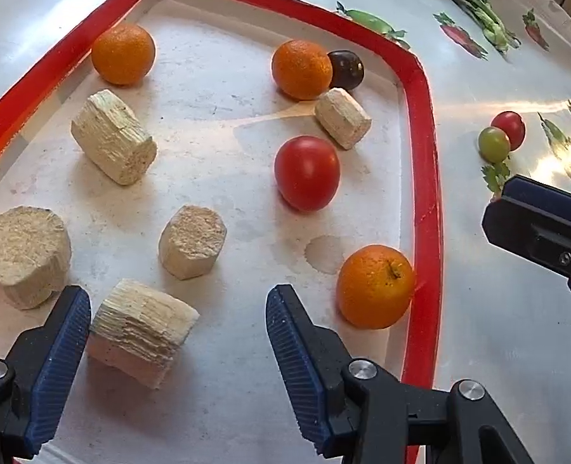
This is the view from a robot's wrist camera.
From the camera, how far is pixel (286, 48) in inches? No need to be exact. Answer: 8 in
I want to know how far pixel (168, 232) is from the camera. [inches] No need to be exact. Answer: 6 in
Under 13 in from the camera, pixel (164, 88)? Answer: yep
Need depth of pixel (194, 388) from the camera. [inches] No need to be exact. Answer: 5 in
